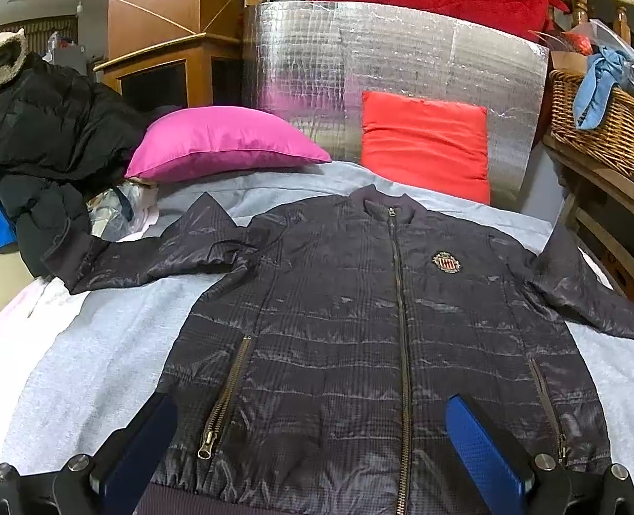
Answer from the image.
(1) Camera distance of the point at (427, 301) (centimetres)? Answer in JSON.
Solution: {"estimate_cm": 38.0}
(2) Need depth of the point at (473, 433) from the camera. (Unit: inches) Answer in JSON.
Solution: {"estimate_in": 3.0}
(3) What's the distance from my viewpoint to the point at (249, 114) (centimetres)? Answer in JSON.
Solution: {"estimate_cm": 61.2}
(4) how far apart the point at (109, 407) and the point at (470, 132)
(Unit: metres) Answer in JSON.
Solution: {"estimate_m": 1.084}
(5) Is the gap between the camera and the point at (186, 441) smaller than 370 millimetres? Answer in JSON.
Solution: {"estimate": true}
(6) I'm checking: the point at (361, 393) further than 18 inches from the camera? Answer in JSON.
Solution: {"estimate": false}
